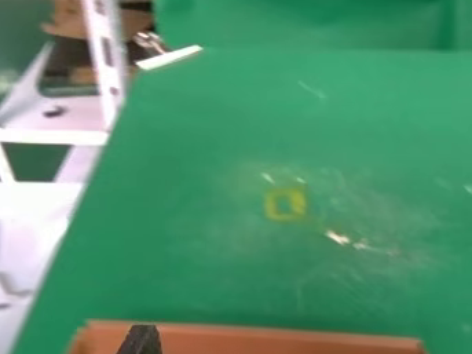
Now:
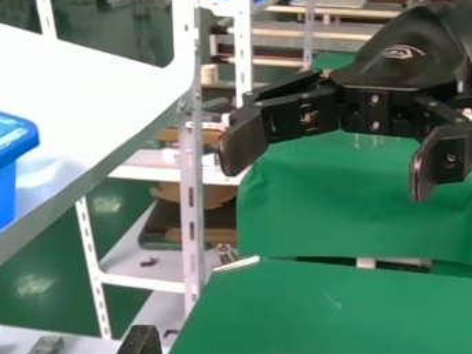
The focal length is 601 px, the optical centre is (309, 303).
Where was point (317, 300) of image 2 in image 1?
[291, 91]
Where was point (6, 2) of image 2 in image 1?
out of view
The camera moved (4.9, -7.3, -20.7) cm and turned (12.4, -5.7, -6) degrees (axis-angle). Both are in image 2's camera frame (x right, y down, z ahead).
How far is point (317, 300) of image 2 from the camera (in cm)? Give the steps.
In image 1: (291, 91)
Lens distortion: small
Without the rotation = (291, 91) rotated by (-12.4, 5.7, 6) degrees = (365, 231)
Parallax in y = 231 - 300 = -69 px
Pixels from centre = 231 - 303 = -72 px
Depth = (focal length * move down - pixels from centre * move ahead) / parallax = (601 * (-7.3) - (-72) * (-20.7)) / (-69) = (-4387.3 - 1490.4) / (-69) = -5877.7 / (-69) = 85.2 cm
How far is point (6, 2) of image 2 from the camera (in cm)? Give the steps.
In image 1: out of view, so can't triangulate
Depth ≈ 476.4 cm
